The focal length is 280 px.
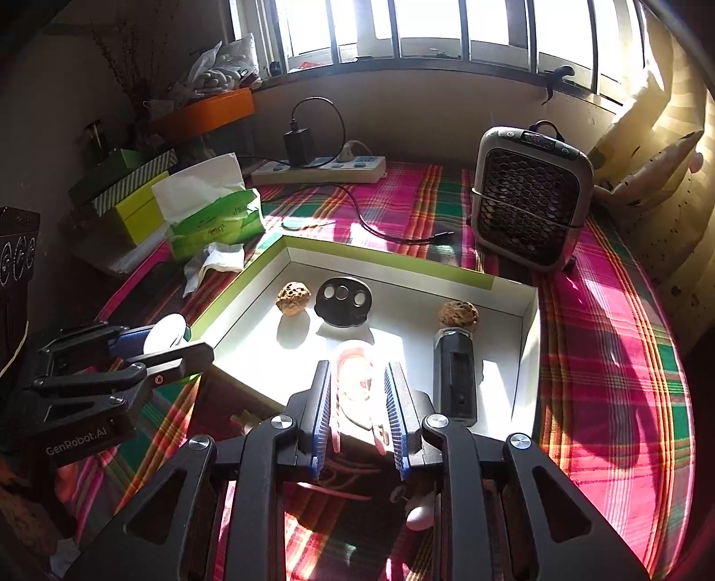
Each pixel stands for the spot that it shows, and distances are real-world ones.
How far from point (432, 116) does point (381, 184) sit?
21.6cm

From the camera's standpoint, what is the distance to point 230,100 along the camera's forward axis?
0.450 meters

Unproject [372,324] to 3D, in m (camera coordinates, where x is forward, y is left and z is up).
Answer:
(0.219, -0.014, -0.019)

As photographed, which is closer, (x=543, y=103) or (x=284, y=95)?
(x=543, y=103)

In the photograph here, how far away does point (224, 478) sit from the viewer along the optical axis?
0.062 metres

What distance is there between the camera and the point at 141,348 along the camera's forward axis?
133mm

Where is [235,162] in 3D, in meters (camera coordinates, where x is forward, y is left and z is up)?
(0.322, 0.165, 0.191)

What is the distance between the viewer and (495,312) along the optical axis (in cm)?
21.1

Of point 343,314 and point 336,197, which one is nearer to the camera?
point 343,314

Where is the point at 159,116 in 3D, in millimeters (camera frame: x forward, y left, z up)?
(413, 459, 432)

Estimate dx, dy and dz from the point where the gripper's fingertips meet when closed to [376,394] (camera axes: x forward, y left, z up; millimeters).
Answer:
(-17, -8, -4)

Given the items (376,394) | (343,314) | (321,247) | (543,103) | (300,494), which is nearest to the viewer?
(376,394)

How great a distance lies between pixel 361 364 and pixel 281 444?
54 millimetres

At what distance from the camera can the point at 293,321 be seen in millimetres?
230

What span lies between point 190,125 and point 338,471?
65.7 centimetres

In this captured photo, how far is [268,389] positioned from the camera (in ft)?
0.616

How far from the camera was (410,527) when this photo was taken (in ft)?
0.348

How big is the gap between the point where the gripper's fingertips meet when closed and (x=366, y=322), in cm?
9.4

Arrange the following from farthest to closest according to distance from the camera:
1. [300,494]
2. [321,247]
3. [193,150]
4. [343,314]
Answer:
[193,150], [321,247], [343,314], [300,494]

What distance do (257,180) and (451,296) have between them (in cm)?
44.4

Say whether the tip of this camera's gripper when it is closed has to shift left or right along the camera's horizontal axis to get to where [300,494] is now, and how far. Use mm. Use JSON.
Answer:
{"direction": "left", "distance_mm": 34}

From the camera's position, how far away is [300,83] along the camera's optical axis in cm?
47.8

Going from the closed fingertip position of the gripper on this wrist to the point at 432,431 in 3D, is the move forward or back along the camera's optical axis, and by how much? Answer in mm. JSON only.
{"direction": "back", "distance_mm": 56}

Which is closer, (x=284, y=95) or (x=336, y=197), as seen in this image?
(x=336, y=197)

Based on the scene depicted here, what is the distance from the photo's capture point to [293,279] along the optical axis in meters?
0.268

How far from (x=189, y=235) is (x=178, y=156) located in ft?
1.104

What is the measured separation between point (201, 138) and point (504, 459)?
0.689 metres
